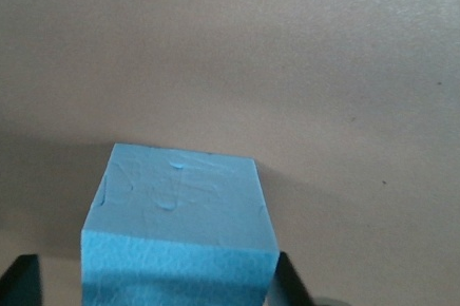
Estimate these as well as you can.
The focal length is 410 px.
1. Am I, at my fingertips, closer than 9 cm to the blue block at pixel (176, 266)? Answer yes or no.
Yes.
